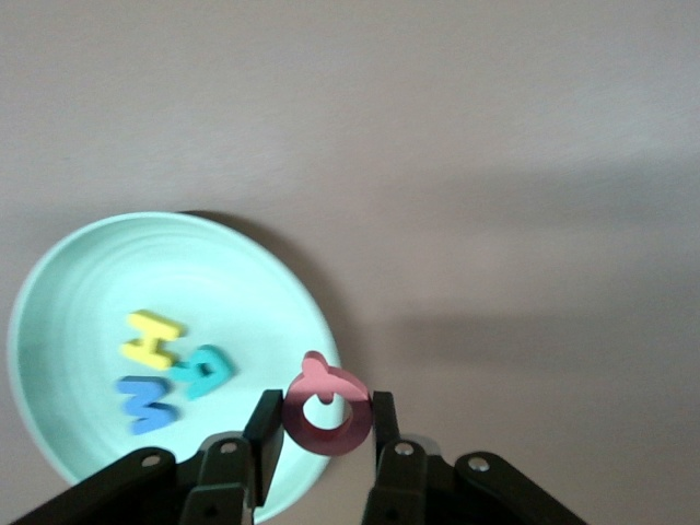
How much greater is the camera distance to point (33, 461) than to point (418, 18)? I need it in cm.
approximately 8.1 centimetres
